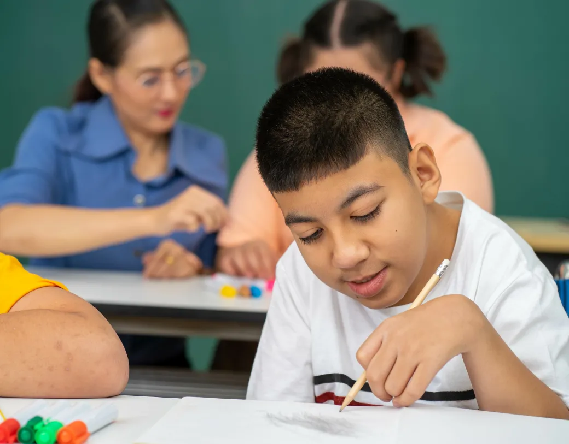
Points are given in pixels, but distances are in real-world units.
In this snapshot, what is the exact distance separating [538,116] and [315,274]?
2.56 meters

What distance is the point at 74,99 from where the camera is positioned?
2348 millimetres

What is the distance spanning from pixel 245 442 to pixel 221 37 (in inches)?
116

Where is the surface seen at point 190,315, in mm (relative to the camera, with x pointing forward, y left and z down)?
(1550, 201, 200)

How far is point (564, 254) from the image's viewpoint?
2340 millimetres

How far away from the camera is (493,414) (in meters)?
0.76

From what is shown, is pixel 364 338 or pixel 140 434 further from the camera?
pixel 364 338

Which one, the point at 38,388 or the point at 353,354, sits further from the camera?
the point at 353,354

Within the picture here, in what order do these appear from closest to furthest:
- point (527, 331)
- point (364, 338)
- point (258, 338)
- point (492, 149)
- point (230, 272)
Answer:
point (527, 331) → point (364, 338) → point (258, 338) → point (230, 272) → point (492, 149)

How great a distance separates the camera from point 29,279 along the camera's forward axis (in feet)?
3.20

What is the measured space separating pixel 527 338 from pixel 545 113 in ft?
8.48

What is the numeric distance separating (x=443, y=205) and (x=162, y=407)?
0.54m

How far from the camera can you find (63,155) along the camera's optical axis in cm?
212

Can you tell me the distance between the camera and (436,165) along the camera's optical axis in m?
1.01

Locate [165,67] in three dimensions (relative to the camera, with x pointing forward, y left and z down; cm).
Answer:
(209, 34, -45)

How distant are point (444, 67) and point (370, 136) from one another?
143cm

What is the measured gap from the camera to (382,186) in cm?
90

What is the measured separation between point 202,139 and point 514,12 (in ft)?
5.61

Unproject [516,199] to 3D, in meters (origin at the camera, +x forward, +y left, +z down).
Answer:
(3.29, -1.05, -0.10)

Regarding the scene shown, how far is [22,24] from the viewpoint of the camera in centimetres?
353

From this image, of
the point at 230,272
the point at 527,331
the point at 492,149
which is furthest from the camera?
the point at 492,149

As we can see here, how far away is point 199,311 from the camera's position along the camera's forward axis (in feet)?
5.06

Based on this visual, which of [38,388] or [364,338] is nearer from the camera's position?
[38,388]
